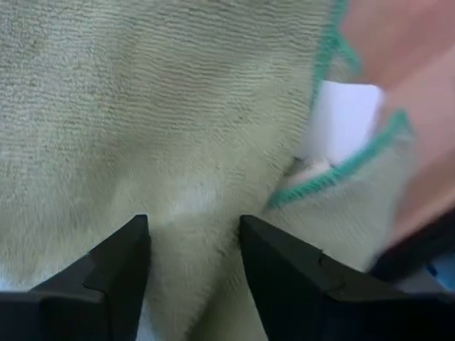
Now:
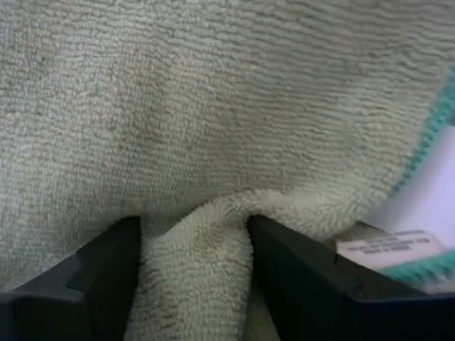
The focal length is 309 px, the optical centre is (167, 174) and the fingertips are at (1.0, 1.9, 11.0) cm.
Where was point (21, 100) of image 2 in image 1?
[18, 75]
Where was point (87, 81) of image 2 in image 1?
[71, 58]
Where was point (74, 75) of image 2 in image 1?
[60, 54]
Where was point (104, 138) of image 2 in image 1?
[86, 99]
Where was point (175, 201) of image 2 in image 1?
[147, 149]
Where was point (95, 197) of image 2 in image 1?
[80, 144]
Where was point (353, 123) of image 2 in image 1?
[268, 83]
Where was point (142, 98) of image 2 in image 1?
[114, 68]
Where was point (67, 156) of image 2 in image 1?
[58, 115]
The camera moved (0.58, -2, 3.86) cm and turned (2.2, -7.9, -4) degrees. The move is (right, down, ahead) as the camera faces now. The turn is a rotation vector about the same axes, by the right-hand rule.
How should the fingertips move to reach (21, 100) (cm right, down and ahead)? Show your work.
Same point in image 1: (18, 75)
Lens distortion: small
Corrected for the turn = (18, 75) rotated by (-2.2, 7.9, 4) degrees = (75, 85)
Disparity in x = 75 − 21 = 54 px
Pixels from centre = 75 − 167 = -92 px
Depth = (focal length × move right − pixels from centre × move ahead) / disparity = (309 × 0.58 − (-92) × 3.86) / 54 = (179.22 − (-355.12)) / 54 = 534.34 / 54 = 9.9 cm
Right of the camera = (x − centre x) × depth / focal length = (21 − 167) × 9.9 / 309 = -4.7 cm
Down from the camera = (y − centre y) × depth / focal length = (100 − 174) × 9.9 / 309 = -2.4 cm
From the fingertips = (right, down, depth) − fingertips = (-4.7, -2.4, 9.9) − (1.0, 1.9, 11.0) = (-5.7, -4.3, -1.1) cm
Is that point where the fingertips would close? no
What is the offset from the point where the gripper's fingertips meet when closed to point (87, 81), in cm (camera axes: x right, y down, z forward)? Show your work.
Same point in image 1: (71, 58)
Lens distortion: small
Corrected for the turn = (71, 58) rotated by (-2.2, 7.9, 4) degrees = (124, 70)
Disparity in x = 124 − 87 = 37 px
Pixels from centre = 124 − 167 = -43 px
Depth = (focal length × move right − pixels from centre × move ahead) / disparity = (309 × 0.58 − (-43) × 3.86) / 37 = (179.22 − (-165.98)) / 37 = 345.2 / 37 = 9.3 cm
Right of the camera = (x − centre x) × depth / focal length = (87 − 167) × 9.3 / 309 = -2.4 cm
Down from the camera = (y − centre y) × depth / focal length = (81 − 174) × 9.3 / 309 = -2.8 cm
From the fingertips = (right, down, depth) − fingertips = (-2.4, -2.8, 9.3) − (1.0, 1.9, 11.0) = (-3.4, -4.7, -1.7) cm
Is that point where the fingertips would close? no
